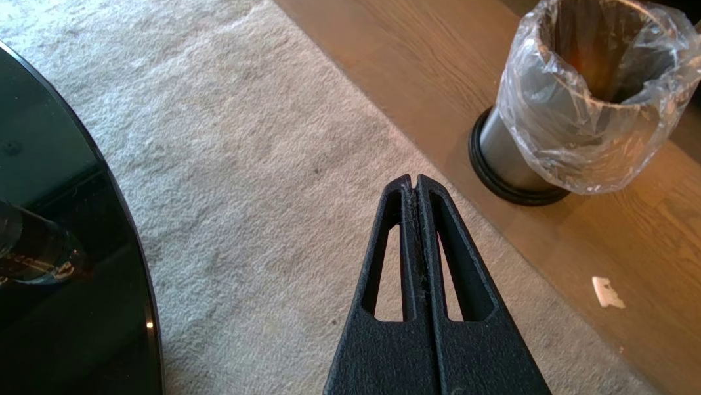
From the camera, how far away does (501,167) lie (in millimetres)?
800

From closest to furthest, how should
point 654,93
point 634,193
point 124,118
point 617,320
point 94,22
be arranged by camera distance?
point 654,93 → point 617,320 → point 634,193 → point 124,118 → point 94,22

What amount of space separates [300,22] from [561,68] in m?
0.639

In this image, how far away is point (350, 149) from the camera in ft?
2.828

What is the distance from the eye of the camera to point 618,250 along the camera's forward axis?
77.4 centimetres

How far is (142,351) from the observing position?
12.32 inches

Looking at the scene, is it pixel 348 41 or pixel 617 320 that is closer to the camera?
pixel 617 320

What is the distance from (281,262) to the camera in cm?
77.1

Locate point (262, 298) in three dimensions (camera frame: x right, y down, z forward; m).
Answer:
(-0.153, 0.174, 0.746)

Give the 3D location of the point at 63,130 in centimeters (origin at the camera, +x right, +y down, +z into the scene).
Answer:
(-23.8, -5.5, 37.4)

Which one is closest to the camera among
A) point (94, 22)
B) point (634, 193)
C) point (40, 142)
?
point (40, 142)

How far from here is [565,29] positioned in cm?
63.1

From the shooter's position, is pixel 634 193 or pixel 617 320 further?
pixel 634 193

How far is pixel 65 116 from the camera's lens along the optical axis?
1.236 ft

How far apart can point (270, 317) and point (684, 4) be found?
0.958 meters

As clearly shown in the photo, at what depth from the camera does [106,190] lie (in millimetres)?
356

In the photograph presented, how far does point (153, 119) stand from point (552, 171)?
29.67 inches

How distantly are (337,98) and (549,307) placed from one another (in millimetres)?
577

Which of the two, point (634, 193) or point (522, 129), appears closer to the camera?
point (522, 129)

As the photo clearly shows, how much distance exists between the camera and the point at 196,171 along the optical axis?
2.779ft

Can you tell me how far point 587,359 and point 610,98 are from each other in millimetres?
432

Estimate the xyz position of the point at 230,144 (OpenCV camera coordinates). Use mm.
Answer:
(-236, -103, 868)

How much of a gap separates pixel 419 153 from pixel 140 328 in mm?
636
